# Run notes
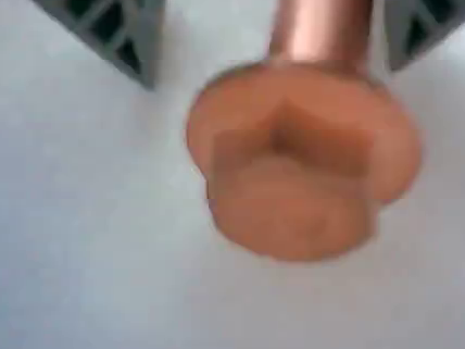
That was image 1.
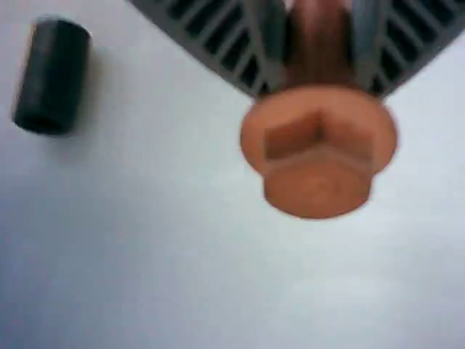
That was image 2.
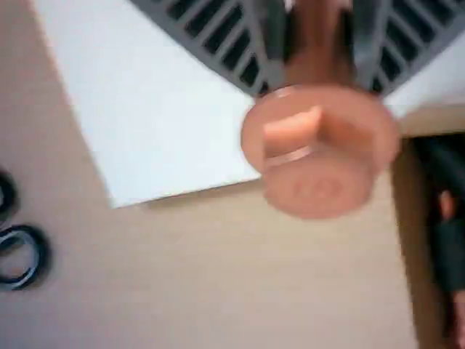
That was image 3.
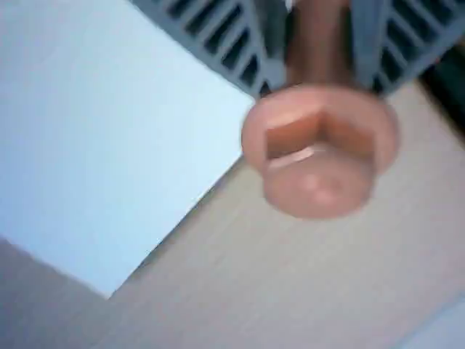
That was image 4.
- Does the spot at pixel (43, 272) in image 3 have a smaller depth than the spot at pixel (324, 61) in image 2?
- No.
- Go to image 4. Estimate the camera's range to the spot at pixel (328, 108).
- Roughly 0.066 metres.
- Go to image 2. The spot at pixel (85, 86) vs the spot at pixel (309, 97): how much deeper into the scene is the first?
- Roughly 0.112 metres.
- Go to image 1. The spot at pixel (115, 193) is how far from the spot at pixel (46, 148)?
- Roughly 0.020 metres.
